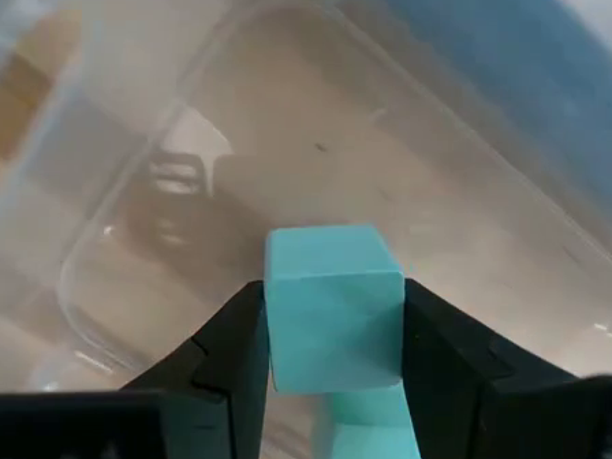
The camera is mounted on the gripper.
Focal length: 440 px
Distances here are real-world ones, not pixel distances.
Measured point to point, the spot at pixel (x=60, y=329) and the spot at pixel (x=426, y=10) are 14.5 cm apart.
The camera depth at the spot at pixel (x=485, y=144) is 12.7 cm.
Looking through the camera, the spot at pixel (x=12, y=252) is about 13.2 cm away.
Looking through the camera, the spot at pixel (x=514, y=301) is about 14.5 cm away.
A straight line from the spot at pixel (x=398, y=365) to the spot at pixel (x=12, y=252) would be 11.8 cm long.
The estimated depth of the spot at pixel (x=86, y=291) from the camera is 13.8 cm.
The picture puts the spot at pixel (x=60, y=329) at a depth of 14.1 cm.
